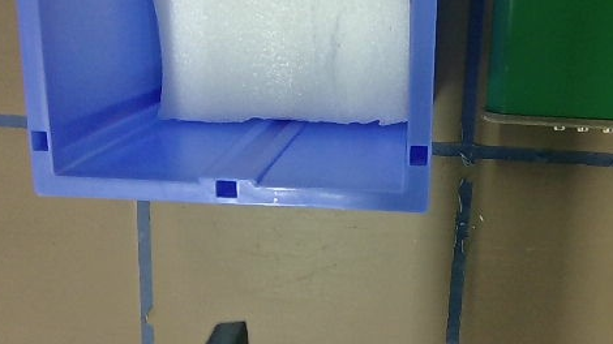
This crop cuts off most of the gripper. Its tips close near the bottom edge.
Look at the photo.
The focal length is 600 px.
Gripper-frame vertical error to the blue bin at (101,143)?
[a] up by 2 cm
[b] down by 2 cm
a
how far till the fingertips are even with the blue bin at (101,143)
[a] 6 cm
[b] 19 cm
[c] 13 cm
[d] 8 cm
b
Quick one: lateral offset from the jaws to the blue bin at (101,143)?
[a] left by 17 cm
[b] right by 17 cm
a
